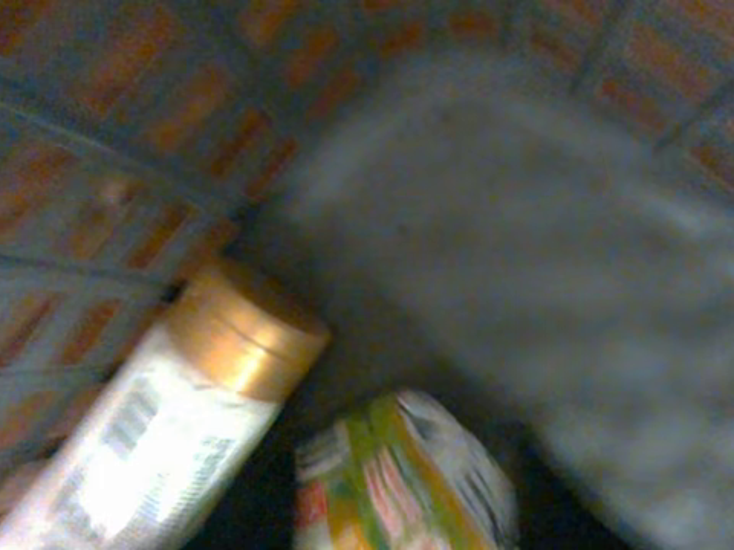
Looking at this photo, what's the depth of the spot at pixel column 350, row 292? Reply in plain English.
It's about 18.0 cm away.
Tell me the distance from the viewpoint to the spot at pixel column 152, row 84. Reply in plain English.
The camera is 11.9 cm from the spot at pixel column 152, row 84.
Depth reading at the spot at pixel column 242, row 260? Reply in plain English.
Its depth is about 18.3 cm.
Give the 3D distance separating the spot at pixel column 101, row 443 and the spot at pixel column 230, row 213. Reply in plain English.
About 8.4 cm apart.
